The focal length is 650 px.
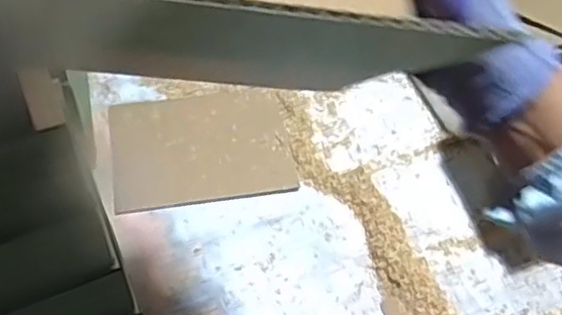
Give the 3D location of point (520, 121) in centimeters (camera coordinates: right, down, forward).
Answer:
(12.4, -1.9, 33.8)

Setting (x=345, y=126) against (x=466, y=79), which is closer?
(x=466, y=79)

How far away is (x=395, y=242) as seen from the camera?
0.815m

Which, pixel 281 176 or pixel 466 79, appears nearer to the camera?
pixel 466 79

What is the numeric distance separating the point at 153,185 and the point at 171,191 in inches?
1.01

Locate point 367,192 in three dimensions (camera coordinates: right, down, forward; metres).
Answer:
(0.116, 0.047, 0.870)

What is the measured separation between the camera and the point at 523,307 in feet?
2.601

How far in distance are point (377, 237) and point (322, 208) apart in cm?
8.3

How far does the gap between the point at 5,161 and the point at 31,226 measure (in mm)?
53

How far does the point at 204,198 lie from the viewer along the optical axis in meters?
0.855

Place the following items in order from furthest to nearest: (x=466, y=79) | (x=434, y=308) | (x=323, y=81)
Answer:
(x=434, y=308) > (x=323, y=81) > (x=466, y=79)

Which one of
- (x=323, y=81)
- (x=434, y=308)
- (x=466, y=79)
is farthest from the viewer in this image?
(x=434, y=308)

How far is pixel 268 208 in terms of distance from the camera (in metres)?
0.852

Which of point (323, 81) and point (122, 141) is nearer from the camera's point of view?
point (323, 81)

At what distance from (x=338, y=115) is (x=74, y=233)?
52.9 centimetres

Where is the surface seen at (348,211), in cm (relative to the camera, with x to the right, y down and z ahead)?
(8.8, 7.1, 85.4)

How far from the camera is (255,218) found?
84.1cm

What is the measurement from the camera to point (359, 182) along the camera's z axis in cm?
87.9

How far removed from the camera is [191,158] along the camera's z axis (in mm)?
887

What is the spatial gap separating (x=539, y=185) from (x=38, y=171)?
348 millimetres

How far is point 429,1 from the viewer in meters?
0.322

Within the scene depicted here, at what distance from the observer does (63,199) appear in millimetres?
500

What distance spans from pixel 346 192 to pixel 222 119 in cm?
20.4
